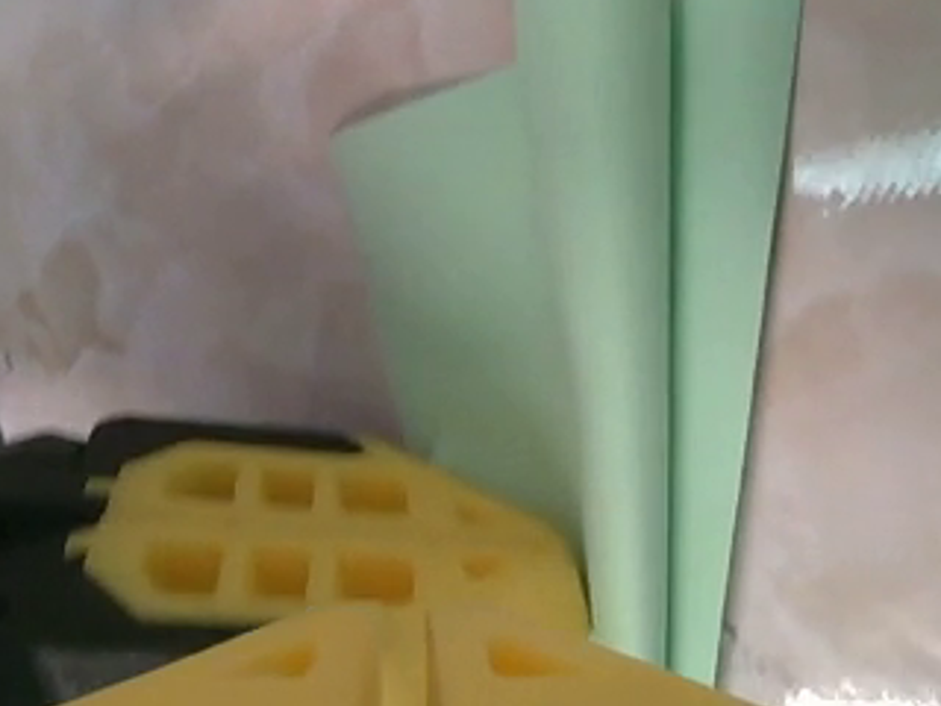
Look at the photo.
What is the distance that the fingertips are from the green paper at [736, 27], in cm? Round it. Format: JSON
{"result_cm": 8}
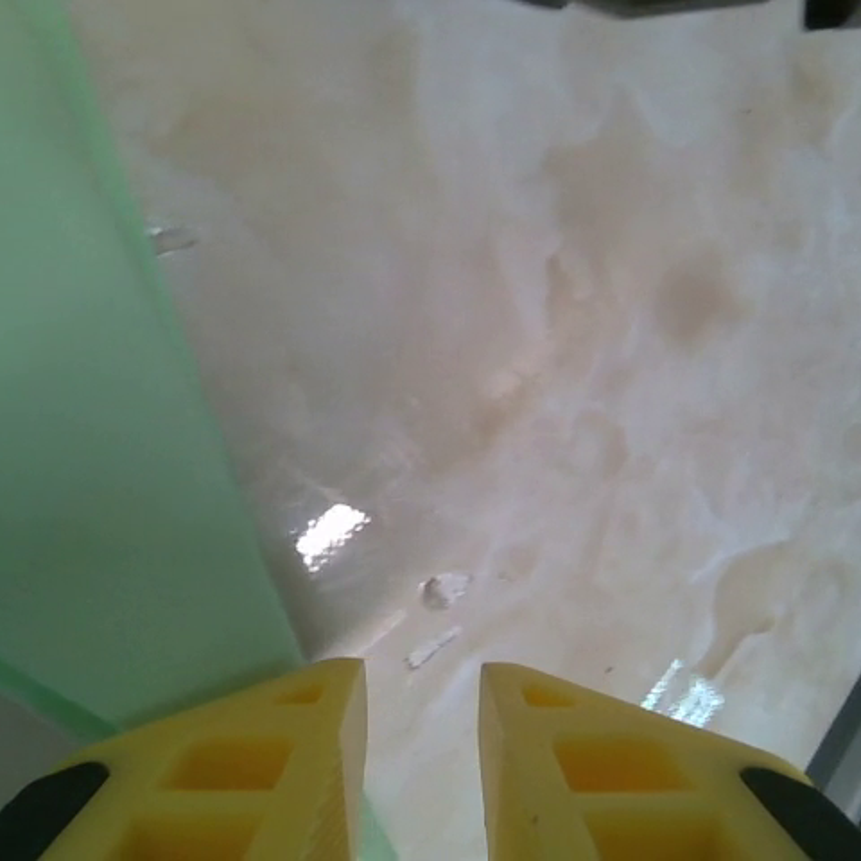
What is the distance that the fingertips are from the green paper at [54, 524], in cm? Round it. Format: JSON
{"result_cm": 5}
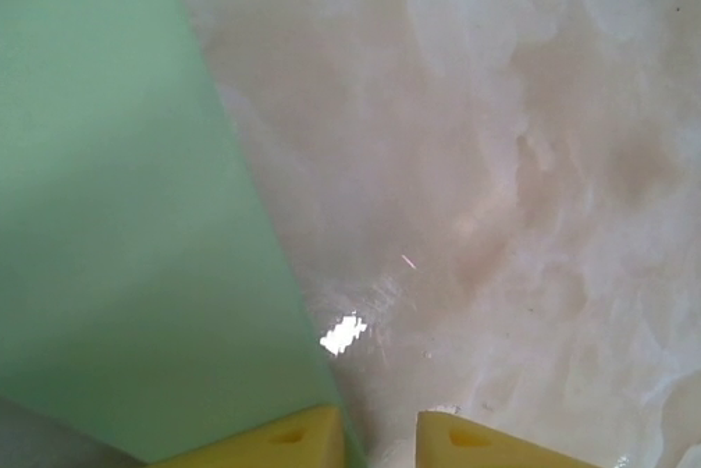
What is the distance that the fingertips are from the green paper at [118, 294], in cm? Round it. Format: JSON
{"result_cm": 5}
